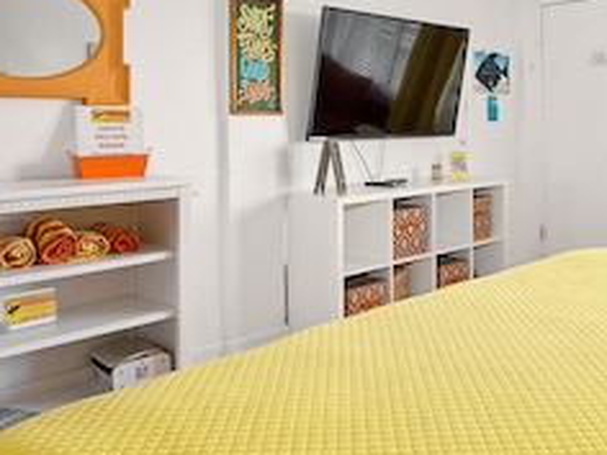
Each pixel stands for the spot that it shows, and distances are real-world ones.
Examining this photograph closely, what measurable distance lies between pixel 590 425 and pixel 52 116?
8.59 feet

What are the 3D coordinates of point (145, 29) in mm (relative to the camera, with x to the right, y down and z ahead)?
(-652, -873, 3296)

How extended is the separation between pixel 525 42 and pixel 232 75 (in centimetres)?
248

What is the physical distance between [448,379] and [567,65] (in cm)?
411

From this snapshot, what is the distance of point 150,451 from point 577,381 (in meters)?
0.68

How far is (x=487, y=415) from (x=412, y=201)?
3.15m

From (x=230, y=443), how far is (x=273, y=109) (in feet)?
9.17

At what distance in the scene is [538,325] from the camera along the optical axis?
5.03ft

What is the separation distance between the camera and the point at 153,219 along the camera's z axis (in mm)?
3170

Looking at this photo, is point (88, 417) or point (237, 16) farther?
point (237, 16)

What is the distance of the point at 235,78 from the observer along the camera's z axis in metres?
3.55

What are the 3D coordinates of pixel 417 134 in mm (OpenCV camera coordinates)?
(710, -560, 4214)

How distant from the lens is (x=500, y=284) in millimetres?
1957

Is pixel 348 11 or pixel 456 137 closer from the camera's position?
pixel 348 11

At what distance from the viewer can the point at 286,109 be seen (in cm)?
380

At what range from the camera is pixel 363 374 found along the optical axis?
1.30 meters

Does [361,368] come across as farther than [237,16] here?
No

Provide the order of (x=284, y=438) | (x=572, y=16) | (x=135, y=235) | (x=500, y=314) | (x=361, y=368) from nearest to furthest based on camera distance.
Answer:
(x=284, y=438) → (x=361, y=368) → (x=500, y=314) → (x=135, y=235) → (x=572, y=16)

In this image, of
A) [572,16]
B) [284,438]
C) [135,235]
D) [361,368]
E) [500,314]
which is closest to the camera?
[284,438]

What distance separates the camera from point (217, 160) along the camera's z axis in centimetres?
357

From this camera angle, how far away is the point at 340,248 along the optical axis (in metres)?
3.52

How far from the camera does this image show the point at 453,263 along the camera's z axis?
4271 millimetres

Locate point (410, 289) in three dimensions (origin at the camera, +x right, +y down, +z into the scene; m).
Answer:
(0.64, 0.35, 4.07)
